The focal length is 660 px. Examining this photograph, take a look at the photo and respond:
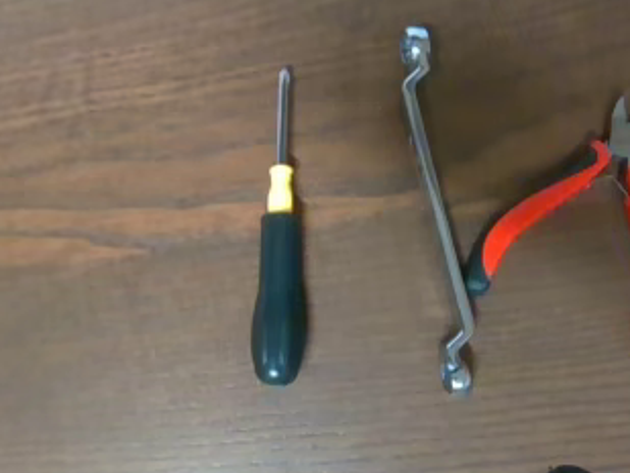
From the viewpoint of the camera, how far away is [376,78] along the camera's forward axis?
324 millimetres

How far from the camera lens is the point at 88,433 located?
0.299m

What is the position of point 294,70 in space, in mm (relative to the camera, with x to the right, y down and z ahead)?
(-11, -80, 328)

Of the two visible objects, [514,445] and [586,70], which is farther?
[586,70]

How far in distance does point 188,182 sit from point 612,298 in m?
0.193

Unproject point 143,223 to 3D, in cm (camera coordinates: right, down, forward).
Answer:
(-8.4, -0.7, 31.9)

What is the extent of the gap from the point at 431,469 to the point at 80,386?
0.165 m

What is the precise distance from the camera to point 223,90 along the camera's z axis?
13.00 inches

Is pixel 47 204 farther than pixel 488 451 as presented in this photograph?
Yes

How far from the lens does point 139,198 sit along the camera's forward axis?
1.057ft

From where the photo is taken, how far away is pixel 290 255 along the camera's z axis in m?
0.296

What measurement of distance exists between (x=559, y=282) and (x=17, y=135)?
0.273 meters

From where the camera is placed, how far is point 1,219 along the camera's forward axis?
32.7 centimetres

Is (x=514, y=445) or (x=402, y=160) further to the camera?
(x=402, y=160)

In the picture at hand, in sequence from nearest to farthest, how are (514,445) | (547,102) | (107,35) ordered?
(514,445)
(547,102)
(107,35)

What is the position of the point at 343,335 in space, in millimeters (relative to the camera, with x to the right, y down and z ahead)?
(12, 44, 299)

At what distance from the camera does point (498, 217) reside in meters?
0.304

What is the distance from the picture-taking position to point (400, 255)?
30.4cm

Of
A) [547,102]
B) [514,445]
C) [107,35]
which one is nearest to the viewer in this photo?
[514,445]

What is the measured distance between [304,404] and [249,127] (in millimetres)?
134

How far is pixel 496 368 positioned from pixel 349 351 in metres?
0.061

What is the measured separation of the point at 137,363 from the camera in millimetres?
304

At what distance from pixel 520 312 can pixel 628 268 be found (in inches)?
1.83
